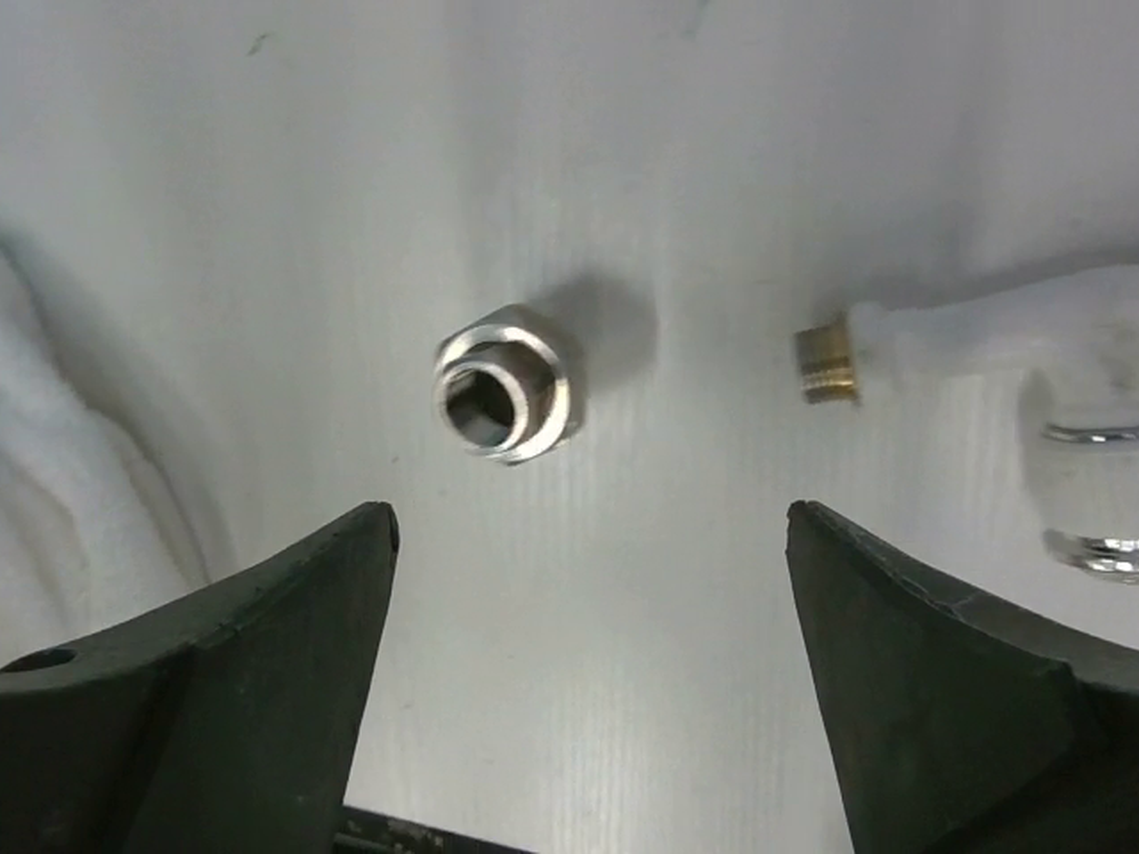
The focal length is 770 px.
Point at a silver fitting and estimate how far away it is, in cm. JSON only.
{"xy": [508, 399], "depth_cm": 19.6}
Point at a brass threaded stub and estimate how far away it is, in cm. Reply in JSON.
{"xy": [823, 346], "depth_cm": 18.9}
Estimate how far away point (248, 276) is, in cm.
26.1
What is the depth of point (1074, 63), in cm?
17.2
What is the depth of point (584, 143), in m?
0.21
